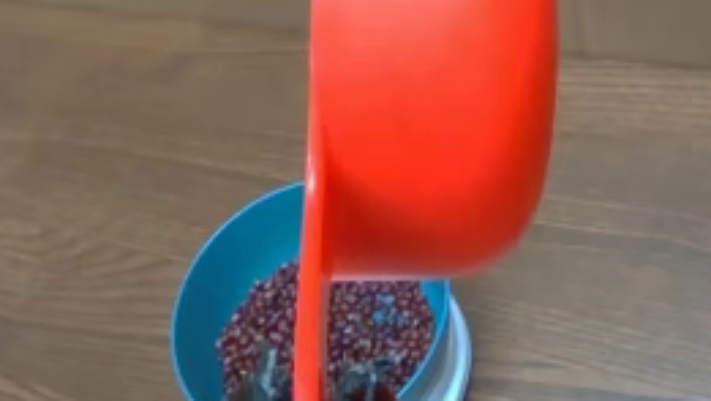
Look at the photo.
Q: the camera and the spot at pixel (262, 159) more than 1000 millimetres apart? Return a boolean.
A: False
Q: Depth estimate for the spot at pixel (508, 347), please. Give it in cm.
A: 58.3 centimetres
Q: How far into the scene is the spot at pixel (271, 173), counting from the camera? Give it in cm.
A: 72.5 centimetres
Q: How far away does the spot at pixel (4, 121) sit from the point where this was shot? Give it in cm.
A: 86.1 centimetres
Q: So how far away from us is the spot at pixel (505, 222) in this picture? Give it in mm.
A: 95 millimetres
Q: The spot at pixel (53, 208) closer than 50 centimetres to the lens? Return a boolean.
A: False
